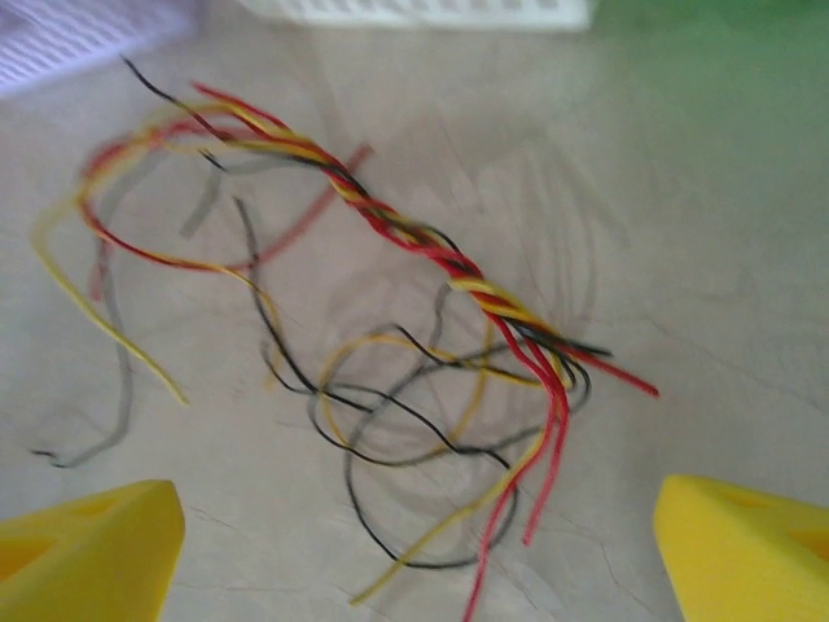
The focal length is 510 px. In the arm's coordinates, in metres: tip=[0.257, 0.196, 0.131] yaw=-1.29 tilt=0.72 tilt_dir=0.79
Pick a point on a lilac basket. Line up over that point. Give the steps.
Lilac basket: pixel (49, 38)
Going straight down, the gripper lands at: (536, 442)
Gap right in the image ≈ -0.288 m
Gap up in the image ≈ 0.245 m
Image right, in the arm's axes = (cos(yaw), sin(yaw)) = (cos(-1.29), sin(-1.29)) = (0.277, -0.961)
Image up, in the arm's axes = (-sin(yaw), cos(yaw)) = (0.961, 0.277)
Move = gap right × image right + gap up × image up = -0.288 × (0.277, -0.961) + 0.245 × (0.961, 0.277) = (0.156, 0.345) m
New position = tip + move = (0.257, 0.196) + (0.156, 0.345) = (0.413, 0.541) m
Distance to move = √(0.156² + 0.345²) = 0.379 m
Lined up already (within 0.02 m)? 0.379 ≥ 0.02, so no
